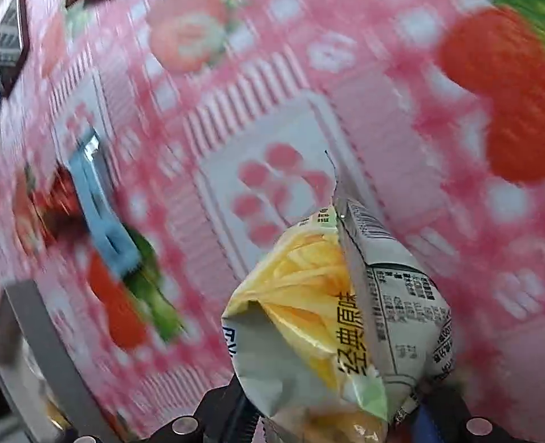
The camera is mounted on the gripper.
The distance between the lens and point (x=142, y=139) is 0.200 m.
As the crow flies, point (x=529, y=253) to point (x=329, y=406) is 0.101 m.
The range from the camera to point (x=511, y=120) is 0.108 m.
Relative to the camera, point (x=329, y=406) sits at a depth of 0.072 m.
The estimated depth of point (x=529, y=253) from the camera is 0.110 m.
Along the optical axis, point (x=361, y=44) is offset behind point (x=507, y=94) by 0.025 m.
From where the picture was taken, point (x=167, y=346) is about 0.215 m away.
